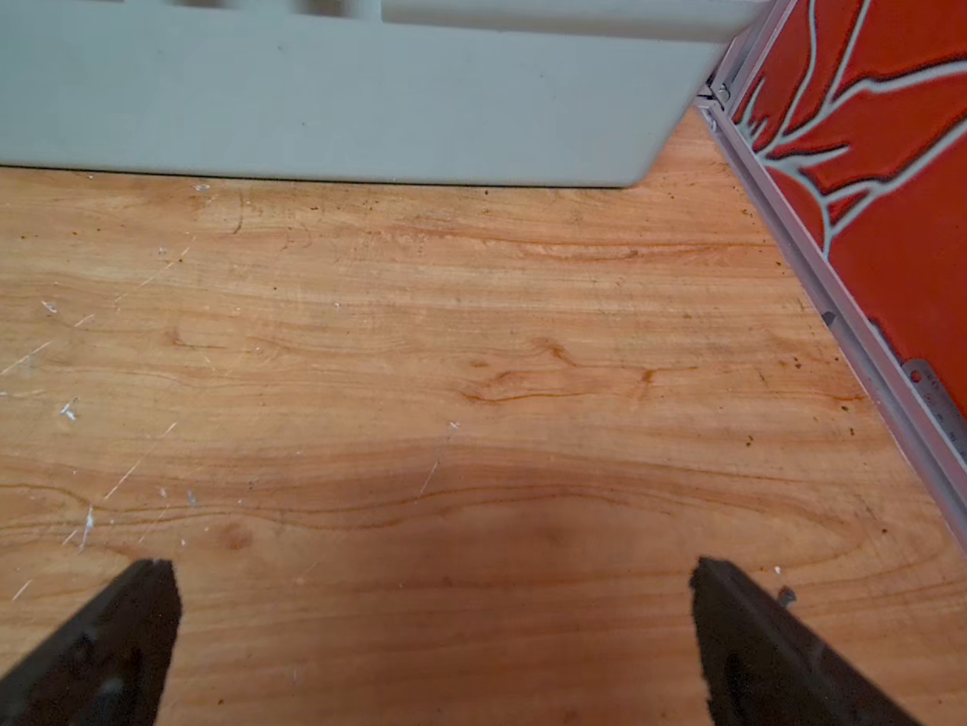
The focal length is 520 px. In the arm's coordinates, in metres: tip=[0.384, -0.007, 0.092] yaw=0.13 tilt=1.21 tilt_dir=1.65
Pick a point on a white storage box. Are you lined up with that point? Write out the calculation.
White storage box: pixel (211, 5)
Where the gripper would land, going straight down: (416, 680)
Offset right in the image ≈ -0.093 m
Offset up in the image ≈ 0.184 m
Image right, in the arm's axes = (cos(yaw), sin(yaw)) = (cos(0.13), sin(0.13)) = (0.992, 0.130)
Image up, in the arm's axes = (-sin(yaw), cos(yaw)) = (-0.130, 0.992)
Move = offset right * image right + offset up * image up = -0.093 * (0.992, 0.130) + 0.184 * (-0.130, 0.992) = (-0.116, 0.170) m
Target = tip + move = (0.384, -0.007) + (-0.116, 0.170) = (0.268, 0.163) m
Distance to move = sqrt((-0.116)^2 + 0.170^2) = 0.206 m
Lined up (within 0.02 m)? 0.206 >= 0.02, so no
